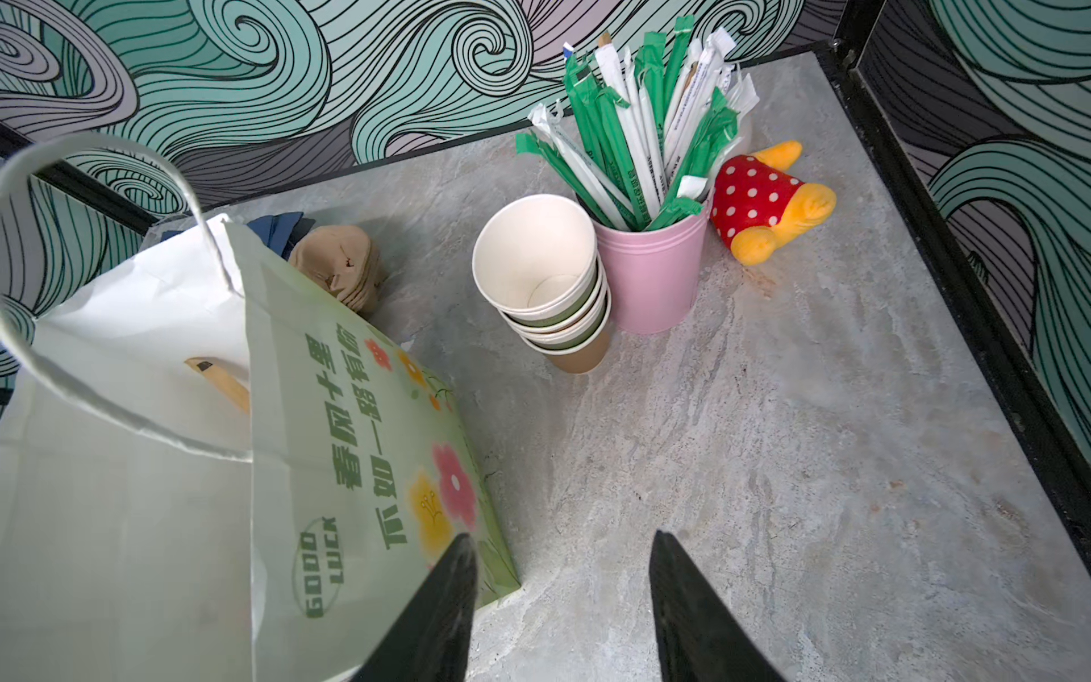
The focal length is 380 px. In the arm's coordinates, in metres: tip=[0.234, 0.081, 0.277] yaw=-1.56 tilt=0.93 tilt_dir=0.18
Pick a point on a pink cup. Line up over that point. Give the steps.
Pink cup: at (655, 277)
Where the gripper would land: (627, 538)
Error right in the image ≈ 0.043 m
Error up in the image ≈ 0.179 m
Image right, in the arm's axes = (cos(yaw), sin(yaw)) = (cos(-1.56), sin(-1.56)) = (0.011, -1.000)
Image up, in the arm's axes = (-sin(yaw), cos(yaw)) = (1.000, 0.011)
Move = error right × image right + error up × image up = 0.043 × (0.011, -1.000) + 0.179 × (1.000, 0.011) = (0.179, -0.041) m
Goal = tip + move = (0.234, 0.081) + (0.179, -0.041) = (0.413, 0.040) m
Distance to move = √(0.179² + (-0.041)²) = 0.184 m
Lined up before moving (within 0.02 m)? 0.184 ≥ 0.02, so no
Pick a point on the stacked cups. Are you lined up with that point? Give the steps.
Stacked cups: at (549, 283)
Where the gripper would land: (627, 538)
Error right in the image ≈ -0.047 m
Error up in the image ≈ 0.192 m
Image right, in the arm's axes = (cos(yaw), sin(yaw)) = (cos(-1.56), sin(-1.56)) = (0.011, -1.000)
Image up, in the arm's axes = (-sin(yaw), cos(yaw)) = (1.000, 0.011)
Move = error right × image right + error up × image up = -0.047 × (0.011, -1.000) + 0.192 × (1.000, 0.011) = (0.191, 0.049) m
Goal = tip + move = (0.234, 0.081) + (0.191, 0.049) = (0.425, 0.130) m
Distance to move = √(0.191² + 0.049²) = 0.197 m
Lined up (within 0.02 m)? 0.197 ≥ 0.02, so no
